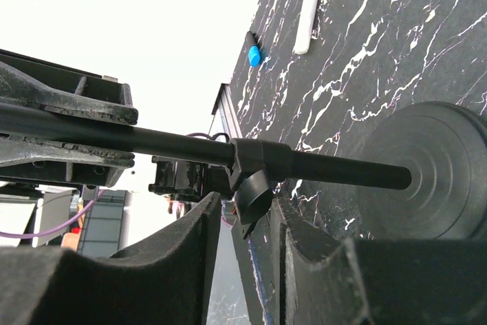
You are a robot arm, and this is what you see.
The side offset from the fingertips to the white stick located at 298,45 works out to 6 cm to the right.
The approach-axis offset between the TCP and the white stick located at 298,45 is 29 cm.
